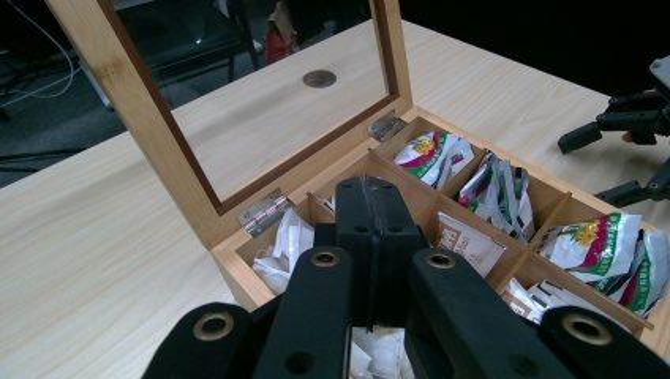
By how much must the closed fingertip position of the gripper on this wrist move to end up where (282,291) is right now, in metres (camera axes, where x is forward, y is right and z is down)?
(0.098, -0.042, 0.055)

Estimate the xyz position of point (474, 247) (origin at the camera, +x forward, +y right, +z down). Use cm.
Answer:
(24.3, 9.9, 4.1)

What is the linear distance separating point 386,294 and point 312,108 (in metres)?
0.206

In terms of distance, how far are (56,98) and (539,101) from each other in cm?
199.2

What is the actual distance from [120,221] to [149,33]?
0.226 meters

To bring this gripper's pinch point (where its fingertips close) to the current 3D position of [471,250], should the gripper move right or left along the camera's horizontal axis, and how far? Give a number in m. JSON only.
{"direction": "right", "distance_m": 0.088}

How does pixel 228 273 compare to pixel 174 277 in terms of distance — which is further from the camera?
pixel 174 277

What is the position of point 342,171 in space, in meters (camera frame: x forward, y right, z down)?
(0.276, 0.006, -0.015)

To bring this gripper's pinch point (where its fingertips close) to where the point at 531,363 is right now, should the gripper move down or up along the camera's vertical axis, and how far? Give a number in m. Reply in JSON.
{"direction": "down", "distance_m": 0.017}

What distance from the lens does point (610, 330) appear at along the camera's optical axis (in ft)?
0.180

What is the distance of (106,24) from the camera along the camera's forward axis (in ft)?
0.536

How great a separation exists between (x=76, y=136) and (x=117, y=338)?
1512 mm

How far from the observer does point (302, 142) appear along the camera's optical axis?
0.267m

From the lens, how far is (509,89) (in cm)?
47.8

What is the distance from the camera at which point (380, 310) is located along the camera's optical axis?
85 mm

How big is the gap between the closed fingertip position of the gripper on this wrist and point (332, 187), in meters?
0.161

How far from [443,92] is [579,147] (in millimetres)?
179

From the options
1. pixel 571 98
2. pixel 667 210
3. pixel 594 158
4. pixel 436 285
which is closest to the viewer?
pixel 436 285

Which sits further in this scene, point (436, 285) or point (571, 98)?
point (571, 98)

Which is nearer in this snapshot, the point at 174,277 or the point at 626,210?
the point at 174,277

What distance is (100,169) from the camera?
38.7 cm

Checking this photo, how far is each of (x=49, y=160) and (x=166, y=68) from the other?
153.3cm

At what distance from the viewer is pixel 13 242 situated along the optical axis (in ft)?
1.066

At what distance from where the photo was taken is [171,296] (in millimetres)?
286

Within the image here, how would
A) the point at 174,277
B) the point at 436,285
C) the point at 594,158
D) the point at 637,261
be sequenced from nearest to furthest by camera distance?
1. the point at 436,285
2. the point at 637,261
3. the point at 174,277
4. the point at 594,158

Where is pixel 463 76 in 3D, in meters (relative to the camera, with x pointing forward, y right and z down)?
(0.500, 0.188, -0.166)

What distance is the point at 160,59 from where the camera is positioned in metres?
0.186
